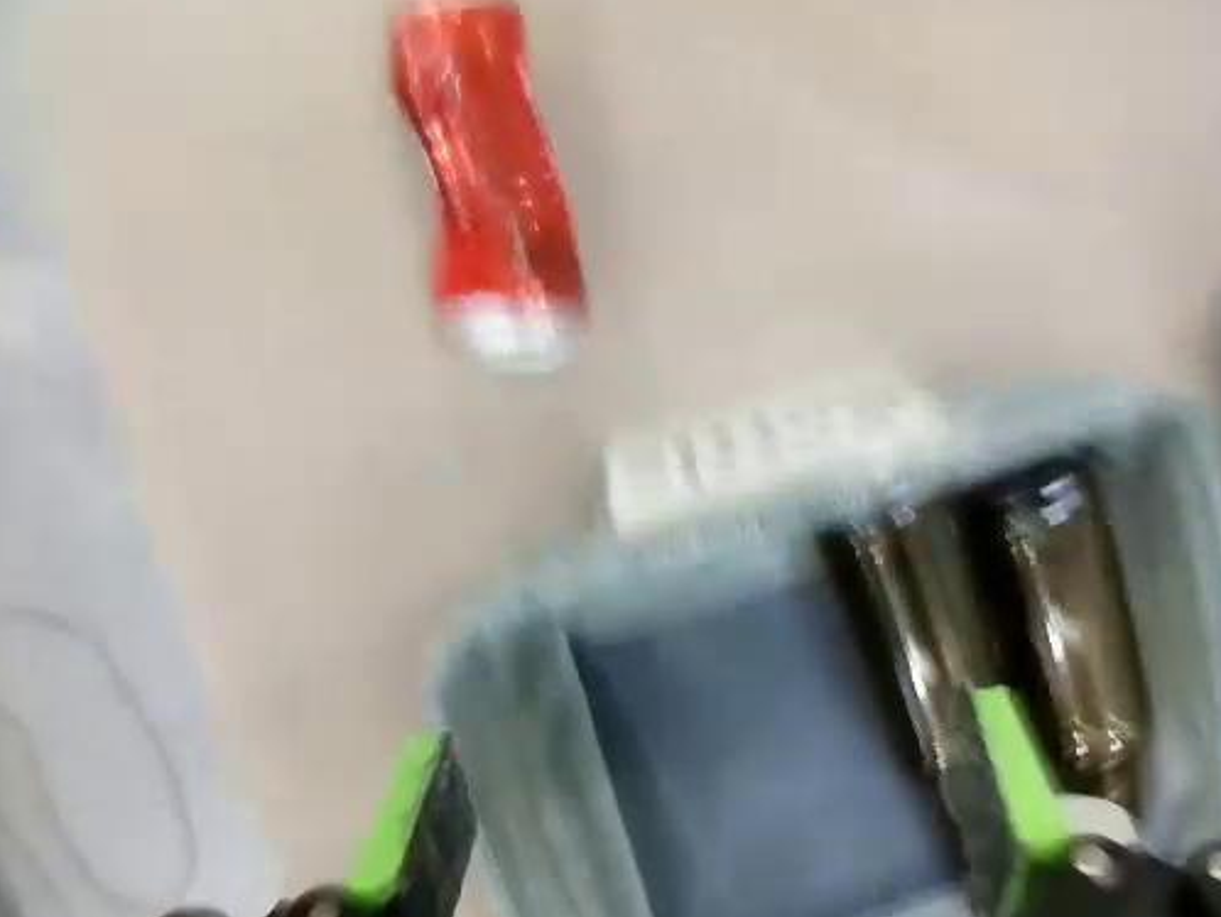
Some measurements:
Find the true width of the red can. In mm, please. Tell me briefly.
Around 47 mm across.
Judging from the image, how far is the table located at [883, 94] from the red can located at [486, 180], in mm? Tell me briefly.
Approximately 173 mm.
